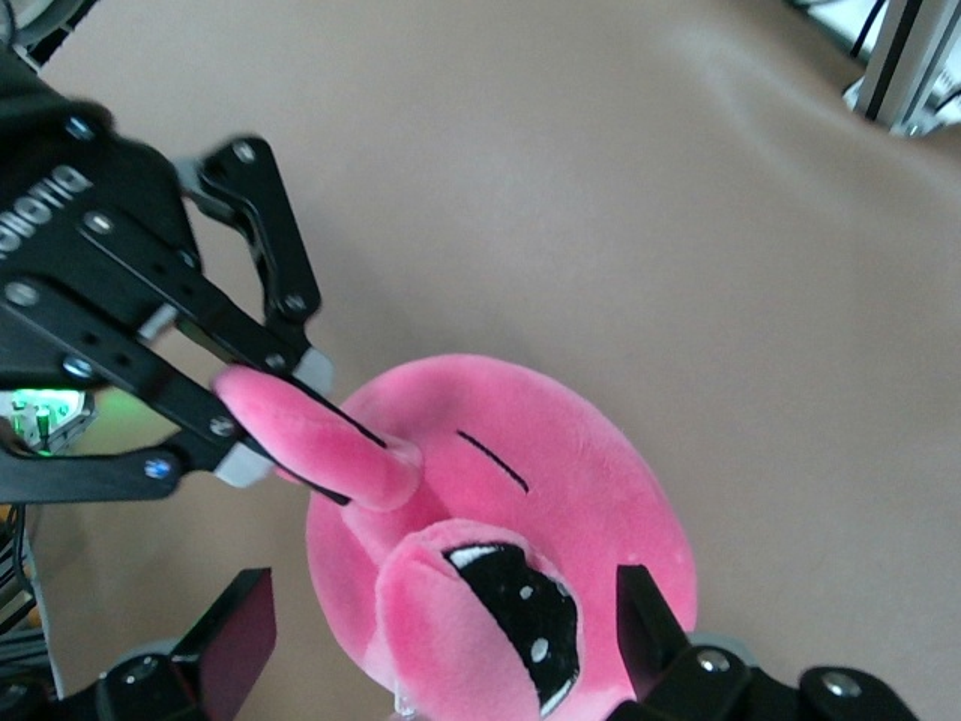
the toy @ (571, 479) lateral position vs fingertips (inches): 1.7 to the right
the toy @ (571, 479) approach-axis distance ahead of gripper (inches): 1.8
